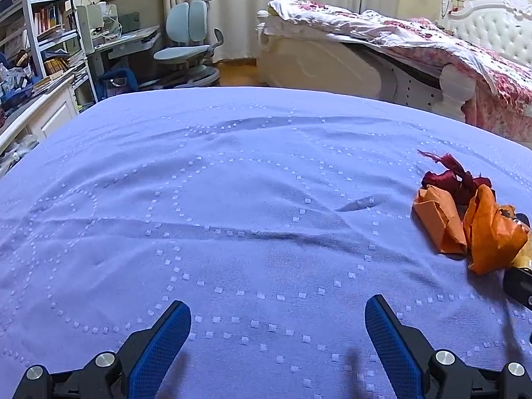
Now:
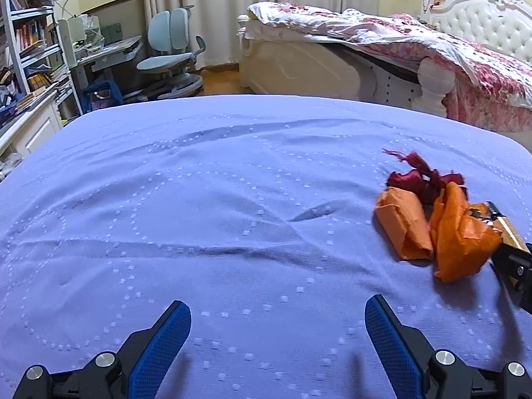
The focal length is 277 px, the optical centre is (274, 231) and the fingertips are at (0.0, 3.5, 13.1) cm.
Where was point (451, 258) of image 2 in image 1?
[485, 252]
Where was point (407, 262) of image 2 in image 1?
[444, 255]
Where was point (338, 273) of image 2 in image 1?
[385, 261]
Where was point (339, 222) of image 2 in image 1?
[382, 215]
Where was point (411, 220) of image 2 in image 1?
[449, 216]
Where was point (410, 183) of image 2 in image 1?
[446, 183]
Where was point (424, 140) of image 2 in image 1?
[451, 144]
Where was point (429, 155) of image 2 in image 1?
[460, 158]
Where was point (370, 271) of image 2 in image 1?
[413, 261]
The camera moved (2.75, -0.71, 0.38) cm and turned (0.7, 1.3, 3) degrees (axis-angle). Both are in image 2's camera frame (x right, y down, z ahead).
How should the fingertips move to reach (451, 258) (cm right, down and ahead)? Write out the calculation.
Same point in image 1: (485, 252)
Lens distortion: too large to triangulate
Estimated depth ≈ 12.8 cm
Right of the camera ≈ 9.7 cm
Down from the camera ≈ 1.5 cm
From the fingertips = (right, down, depth) - fingertips = (9.7, 1.5, 12.8) - (0.0, 3.5, 13.1) = (9.7, -2.0, -0.3) cm
Between the fingers? no
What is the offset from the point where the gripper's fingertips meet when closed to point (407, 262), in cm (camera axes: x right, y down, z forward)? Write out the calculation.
Same point in image 1: (444, 255)
Lens distortion: too large to triangulate
Estimated depth ≈ 15.6 cm
Right of the camera ≈ 8.2 cm
Down from the camera ≈ 1.9 cm
From the fingertips = (right, down, depth) - fingertips = (8.2, 1.9, 15.6) - (0.0, 3.5, 13.1) = (8.2, -1.6, 2.5) cm
Between the fingers? no
